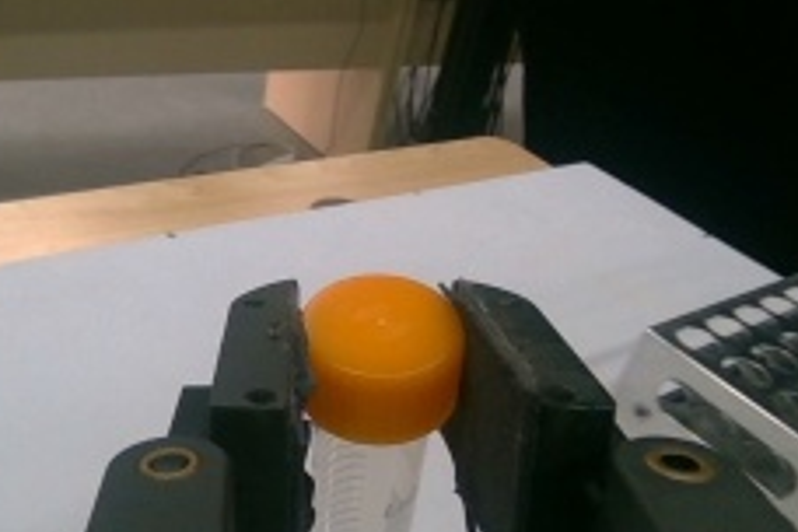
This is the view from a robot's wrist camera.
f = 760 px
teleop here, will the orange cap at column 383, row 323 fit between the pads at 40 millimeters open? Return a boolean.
True
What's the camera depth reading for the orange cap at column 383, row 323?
About 85 millimeters.
